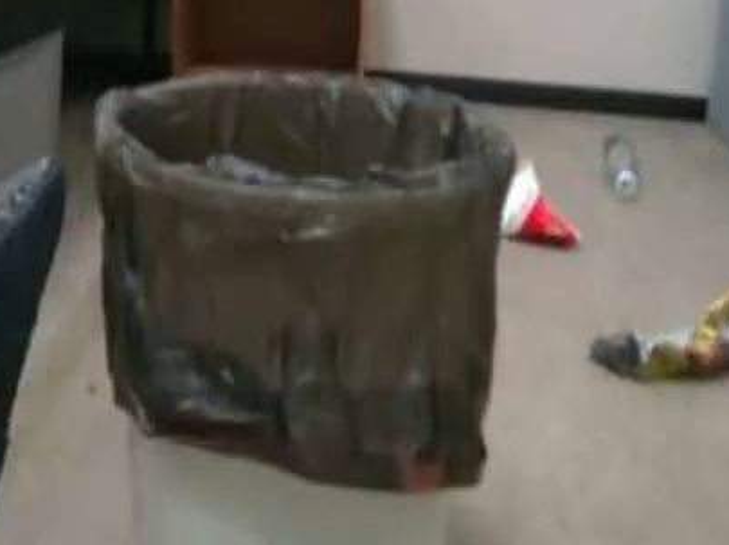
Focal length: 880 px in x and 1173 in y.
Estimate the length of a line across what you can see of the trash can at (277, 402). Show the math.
Real span ≈ 20.1 cm
Edges: (117, 402), (486, 402)
Span in pixels = 486 − 117 = 369 px
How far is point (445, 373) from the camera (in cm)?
45.6
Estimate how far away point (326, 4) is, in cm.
173.9
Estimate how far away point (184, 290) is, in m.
0.447
